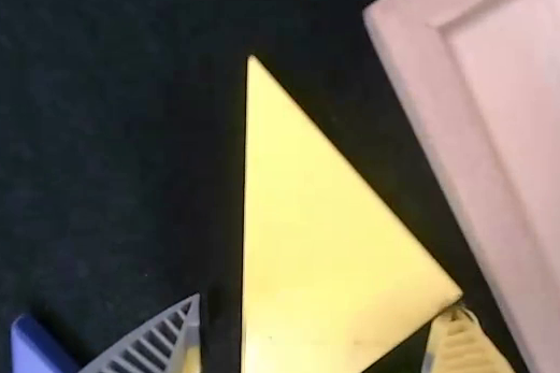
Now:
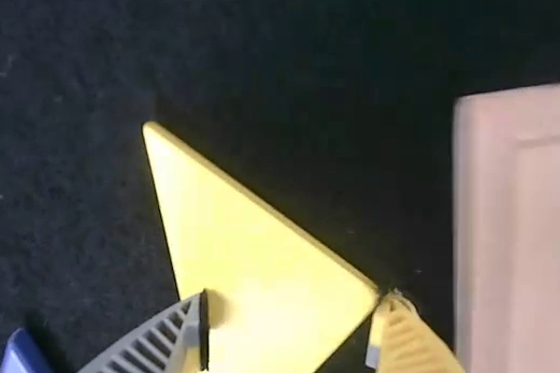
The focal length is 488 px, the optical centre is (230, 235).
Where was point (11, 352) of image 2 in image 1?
[16, 337]
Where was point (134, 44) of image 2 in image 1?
out of view
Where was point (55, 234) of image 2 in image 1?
[32, 207]
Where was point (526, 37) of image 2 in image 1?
out of view
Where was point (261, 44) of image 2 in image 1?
out of view
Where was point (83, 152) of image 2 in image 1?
[34, 112]
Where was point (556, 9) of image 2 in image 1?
out of view
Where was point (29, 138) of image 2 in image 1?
out of view
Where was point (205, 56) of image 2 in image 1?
out of view
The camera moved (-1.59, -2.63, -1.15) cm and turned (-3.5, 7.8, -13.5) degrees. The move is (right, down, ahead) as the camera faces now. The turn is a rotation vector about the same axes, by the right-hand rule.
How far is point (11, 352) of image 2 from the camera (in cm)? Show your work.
Match in image 1: (16, 337)
Lens distortion: small
Corrected for the turn = (16, 337) rotated by (3.5, -7.8, 13.5) degrees = (-82, 249)
Parallax in y = 249 - 352 = -103 px
Pixels from centre = 249 - 235 = 14 px
Depth = (focal length * move down - pixels from centre * move ahead) / parallax = (488 * (-2.63) - 14 * (-1.15)) / (-103) = (-1283.44 - (-16.1)) / (-103) = -1267.34 / (-103) = 12.3 cm
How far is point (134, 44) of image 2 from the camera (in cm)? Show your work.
Match in image 1: out of view, so can't triangulate
Depth ~ 10.6 cm
